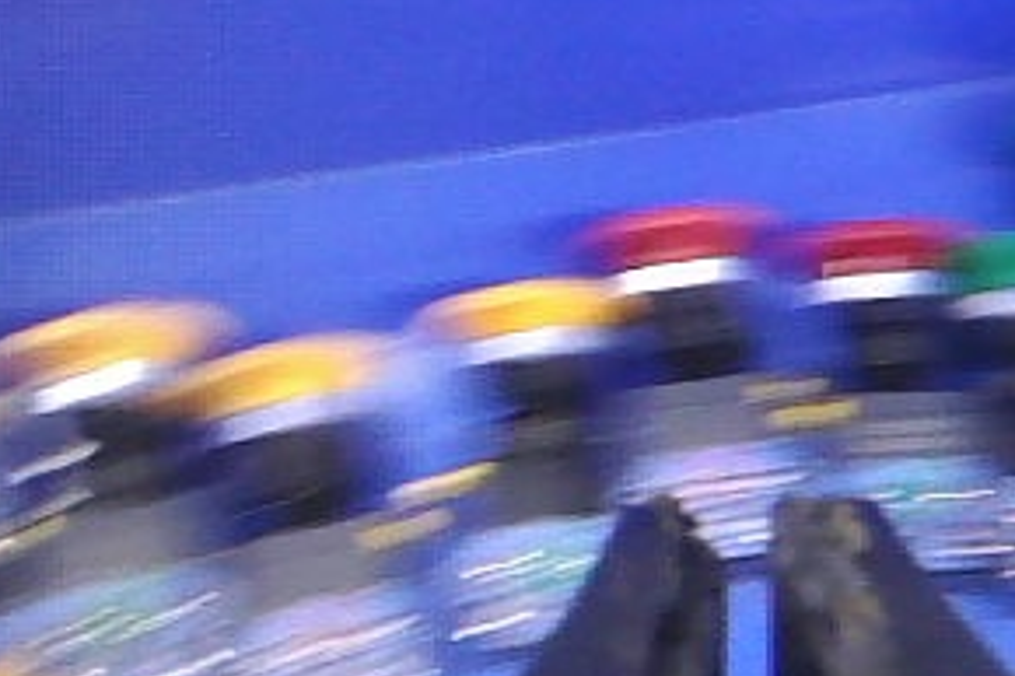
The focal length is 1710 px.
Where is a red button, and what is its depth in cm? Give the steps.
Location: (873, 243)
Opposite edges: (803, 252), (963, 240)
Size in the image = sqrt((963 - 803)**2 + (252 - 240)**2) = 160 px
Actual size ~ 3.5 cm
Distance = focal length * actual size / size in the image = 1710 * 3.5 / 160 = 37.4 cm
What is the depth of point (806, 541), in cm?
11.7
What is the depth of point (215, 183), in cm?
39.0
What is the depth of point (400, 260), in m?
0.391
